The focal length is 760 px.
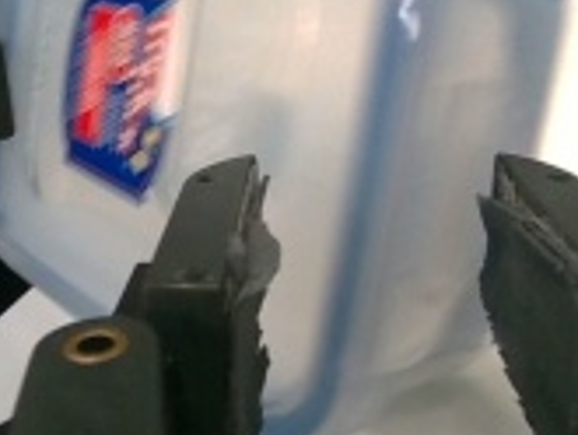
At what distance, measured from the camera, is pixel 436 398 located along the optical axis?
353 millimetres

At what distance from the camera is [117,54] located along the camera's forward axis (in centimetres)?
17.5

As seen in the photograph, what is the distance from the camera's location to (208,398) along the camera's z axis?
7.6 centimetres

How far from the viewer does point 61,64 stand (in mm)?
187

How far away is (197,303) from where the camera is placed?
0.242ft

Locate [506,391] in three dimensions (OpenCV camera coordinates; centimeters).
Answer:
(9.6, 7.6, 33.8)

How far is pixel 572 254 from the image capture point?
0.08 metres

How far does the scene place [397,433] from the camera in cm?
35.1

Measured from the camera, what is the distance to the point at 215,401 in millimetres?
77

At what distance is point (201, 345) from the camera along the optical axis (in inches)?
2.95

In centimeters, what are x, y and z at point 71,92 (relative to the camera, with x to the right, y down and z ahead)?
(-5.3, -3.1, 18.6)
